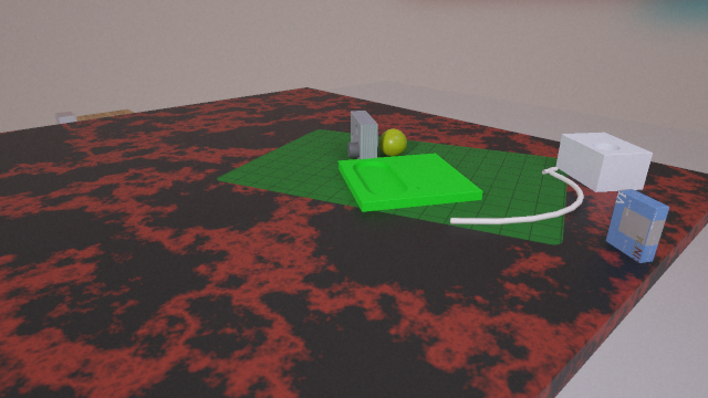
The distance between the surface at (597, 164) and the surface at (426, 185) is 21.8 centimeters.
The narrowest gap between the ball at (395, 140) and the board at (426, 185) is 1.7 centimeters.
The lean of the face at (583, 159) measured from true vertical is 0 deg.
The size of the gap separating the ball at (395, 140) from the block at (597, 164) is 22.2 centimeters.
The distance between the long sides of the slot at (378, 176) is 5.3 centimeters.
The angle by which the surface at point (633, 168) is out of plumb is 0 deg.
